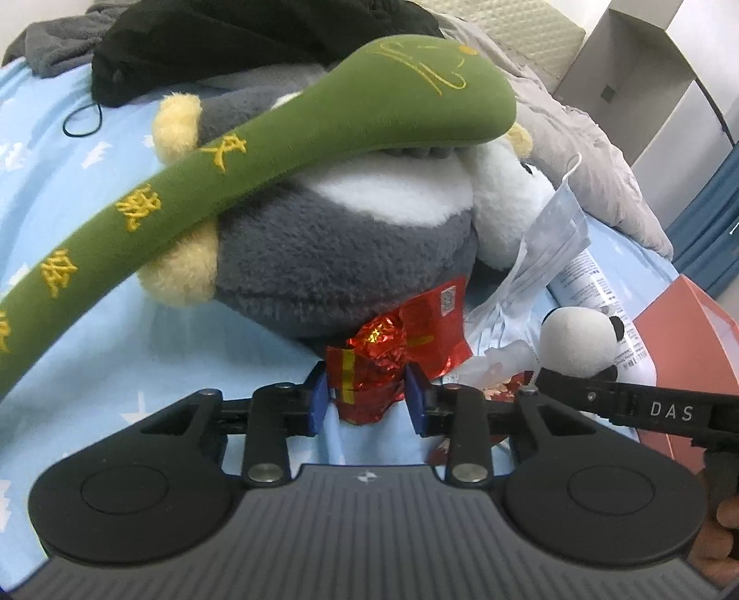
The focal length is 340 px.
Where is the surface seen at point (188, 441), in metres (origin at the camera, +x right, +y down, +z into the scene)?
(-0.041, 0.034, 0.065)

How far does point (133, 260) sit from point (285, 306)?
0.062 meters

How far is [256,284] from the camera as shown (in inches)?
5.03

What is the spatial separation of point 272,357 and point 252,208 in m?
0.081

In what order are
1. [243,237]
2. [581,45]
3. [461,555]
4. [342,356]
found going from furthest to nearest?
[581,45] > [342,356] > [243,237] > [461,555]

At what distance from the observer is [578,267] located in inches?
11.25

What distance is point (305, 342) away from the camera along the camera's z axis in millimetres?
179

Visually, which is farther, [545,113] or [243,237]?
[545,113]

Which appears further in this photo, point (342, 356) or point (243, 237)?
point (342, 356)

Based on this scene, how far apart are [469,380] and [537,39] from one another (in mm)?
1860

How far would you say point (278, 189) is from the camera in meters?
0.135

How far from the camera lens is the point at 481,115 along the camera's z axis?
15.5cm

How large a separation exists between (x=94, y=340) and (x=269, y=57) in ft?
1.073

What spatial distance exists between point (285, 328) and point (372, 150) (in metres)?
0.089

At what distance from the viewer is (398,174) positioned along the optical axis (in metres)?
0.163

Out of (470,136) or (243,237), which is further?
(470,136)

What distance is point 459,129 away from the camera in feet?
0.504

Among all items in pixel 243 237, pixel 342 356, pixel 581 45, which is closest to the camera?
pixel 243 237

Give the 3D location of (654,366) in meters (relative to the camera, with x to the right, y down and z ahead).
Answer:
(0.267, 0.071, 0.234)

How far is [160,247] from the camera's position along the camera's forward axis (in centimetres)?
10.4

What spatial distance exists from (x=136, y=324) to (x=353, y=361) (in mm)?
118

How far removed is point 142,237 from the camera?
0.097 metres

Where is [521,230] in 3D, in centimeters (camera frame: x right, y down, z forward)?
(9.5, -3.7, 19.8)
